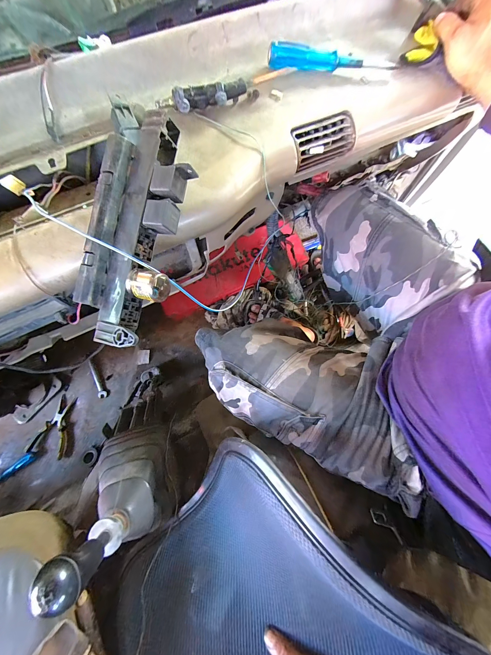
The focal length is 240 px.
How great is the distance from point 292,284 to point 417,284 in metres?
0.353

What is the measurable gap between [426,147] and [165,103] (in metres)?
0.600

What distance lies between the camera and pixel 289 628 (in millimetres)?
345

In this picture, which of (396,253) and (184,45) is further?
(396,253)

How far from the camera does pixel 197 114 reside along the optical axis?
0.338 m

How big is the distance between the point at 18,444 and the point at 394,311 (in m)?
1.097

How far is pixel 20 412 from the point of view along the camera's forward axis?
2.551 feet

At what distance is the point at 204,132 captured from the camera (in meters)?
0.337

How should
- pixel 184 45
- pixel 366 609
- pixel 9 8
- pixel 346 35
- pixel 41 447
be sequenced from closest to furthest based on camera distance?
pixel 366 609 → pixel 184 45 → pixel 346 35 → pixel 41 447 → pixel 9 8

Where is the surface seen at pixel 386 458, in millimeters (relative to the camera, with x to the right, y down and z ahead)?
(206, 191, 357)

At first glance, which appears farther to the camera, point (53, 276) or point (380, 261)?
point (380, 261)

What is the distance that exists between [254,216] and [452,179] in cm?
87.2

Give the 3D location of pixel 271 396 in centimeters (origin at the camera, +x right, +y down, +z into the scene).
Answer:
(4.0, 10.5, 37.5)

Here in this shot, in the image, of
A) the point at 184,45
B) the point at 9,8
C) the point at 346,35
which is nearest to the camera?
the point at 184,45

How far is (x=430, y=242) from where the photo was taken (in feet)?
1.372

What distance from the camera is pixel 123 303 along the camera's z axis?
0.905ft

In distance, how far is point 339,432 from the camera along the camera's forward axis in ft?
1.209

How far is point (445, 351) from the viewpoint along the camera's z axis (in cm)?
29.8

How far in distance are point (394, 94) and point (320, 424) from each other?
53.2 centimetres

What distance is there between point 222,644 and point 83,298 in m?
0.529

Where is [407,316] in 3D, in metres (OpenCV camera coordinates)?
(0.288, -0.020, 0.435)

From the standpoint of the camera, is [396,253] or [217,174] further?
[396,253]

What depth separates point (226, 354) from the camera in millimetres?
407
